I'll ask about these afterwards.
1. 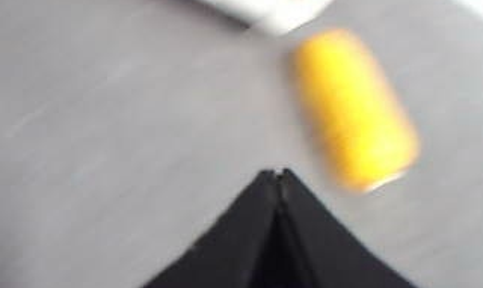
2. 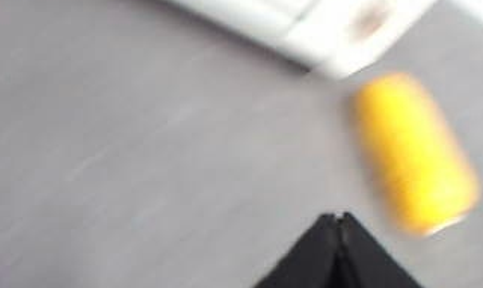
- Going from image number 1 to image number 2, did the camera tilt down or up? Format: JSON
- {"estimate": "up"}
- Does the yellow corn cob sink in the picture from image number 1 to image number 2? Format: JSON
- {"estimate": "yes"}
